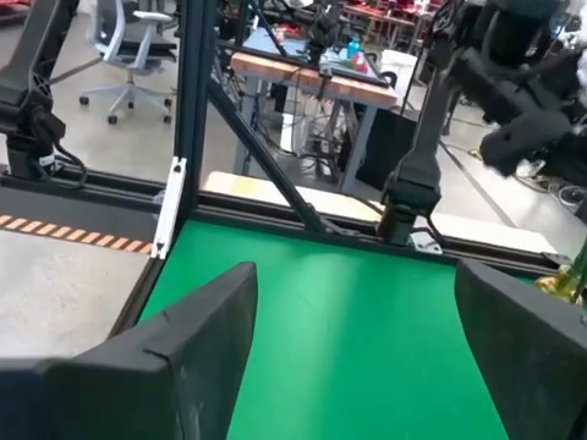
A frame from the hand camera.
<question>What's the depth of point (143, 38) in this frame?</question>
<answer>roughly 2726 mm</answer>
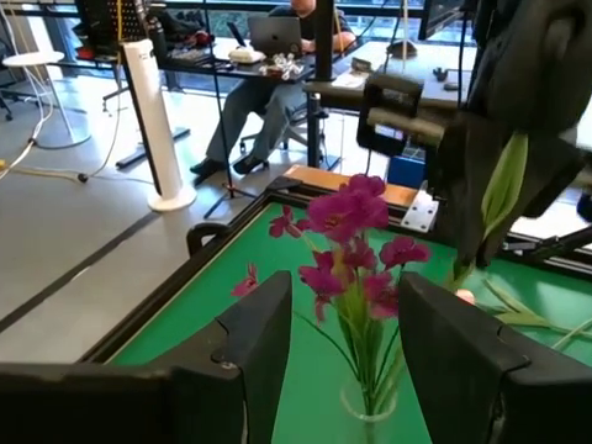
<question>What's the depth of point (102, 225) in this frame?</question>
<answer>roughly 2457 mm</answer>
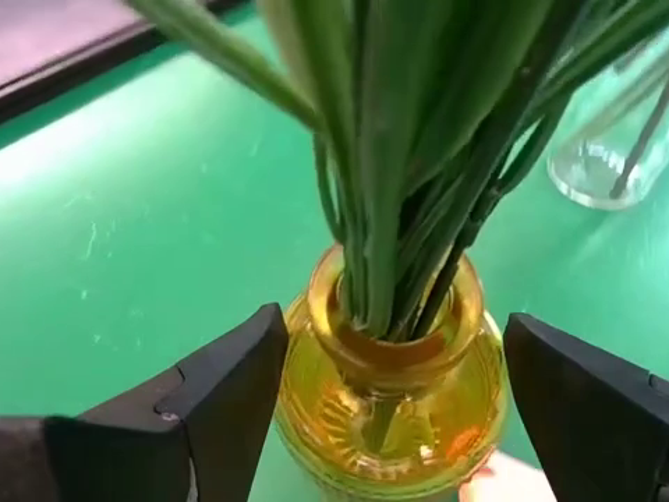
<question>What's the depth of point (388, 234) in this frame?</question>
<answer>roughly 76 mm</answer>
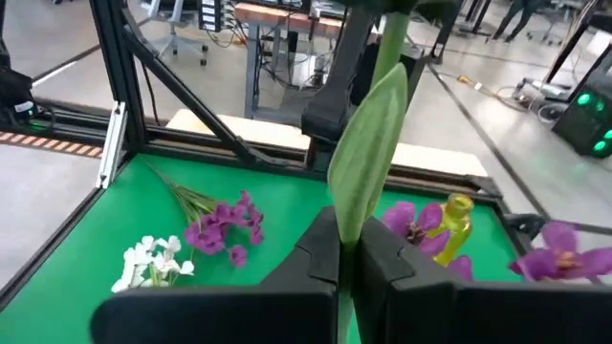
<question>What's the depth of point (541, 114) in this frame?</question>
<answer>roughly 3231 mm</answer>
